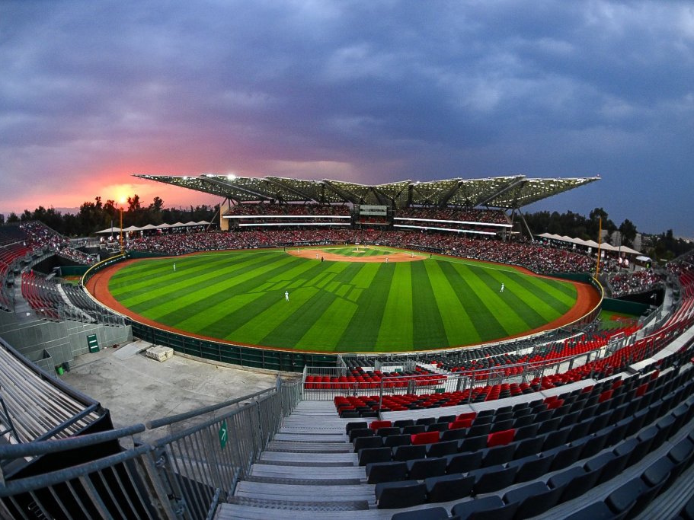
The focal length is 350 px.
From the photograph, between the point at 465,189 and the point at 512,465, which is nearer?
the point at 512,465

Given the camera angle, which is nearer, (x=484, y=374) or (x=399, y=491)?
(x=399, y=491)

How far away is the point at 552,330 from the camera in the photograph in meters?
24.4

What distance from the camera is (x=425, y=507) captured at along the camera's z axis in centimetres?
446

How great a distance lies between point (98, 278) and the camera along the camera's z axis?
39.0m

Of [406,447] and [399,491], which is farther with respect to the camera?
[406,447]

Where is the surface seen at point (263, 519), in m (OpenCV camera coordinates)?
(-0.91, 2.81, 3.71)

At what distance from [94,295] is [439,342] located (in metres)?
31.8

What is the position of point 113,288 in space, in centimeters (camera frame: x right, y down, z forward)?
(-2376, 297, 3476)

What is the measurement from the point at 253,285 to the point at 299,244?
1453 inches

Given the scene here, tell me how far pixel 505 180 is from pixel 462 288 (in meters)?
26.8

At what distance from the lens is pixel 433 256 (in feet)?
202

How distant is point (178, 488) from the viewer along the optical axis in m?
3.10

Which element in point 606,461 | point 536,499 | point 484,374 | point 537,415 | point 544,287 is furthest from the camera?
point 544,287

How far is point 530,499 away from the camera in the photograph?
146 inches

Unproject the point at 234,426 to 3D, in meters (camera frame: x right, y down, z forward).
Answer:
(-1.55, 2.29, 4.72)

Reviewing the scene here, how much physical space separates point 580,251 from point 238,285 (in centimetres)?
5063

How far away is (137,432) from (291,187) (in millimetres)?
76816

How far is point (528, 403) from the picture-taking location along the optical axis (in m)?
9.36

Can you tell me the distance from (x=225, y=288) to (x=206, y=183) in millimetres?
40503

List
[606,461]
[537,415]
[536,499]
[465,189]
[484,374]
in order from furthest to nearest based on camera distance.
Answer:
[465,189]
[484,374]
[537,415]
[606,461]
[536,499]

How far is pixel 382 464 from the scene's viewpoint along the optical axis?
16.7 feet

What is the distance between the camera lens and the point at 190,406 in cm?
1452
